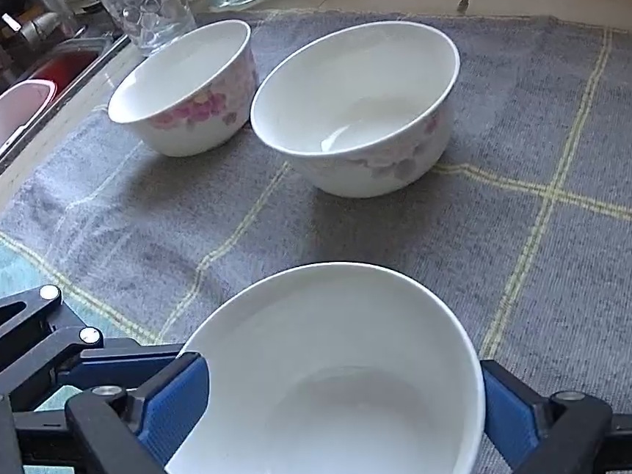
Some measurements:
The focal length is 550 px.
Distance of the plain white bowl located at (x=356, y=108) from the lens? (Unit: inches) about 12.6in
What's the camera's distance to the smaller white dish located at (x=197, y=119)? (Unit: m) about 0.323m
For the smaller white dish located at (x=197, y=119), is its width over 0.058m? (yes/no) yes
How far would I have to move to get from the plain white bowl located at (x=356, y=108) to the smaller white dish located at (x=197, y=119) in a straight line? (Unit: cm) about 9.8cm
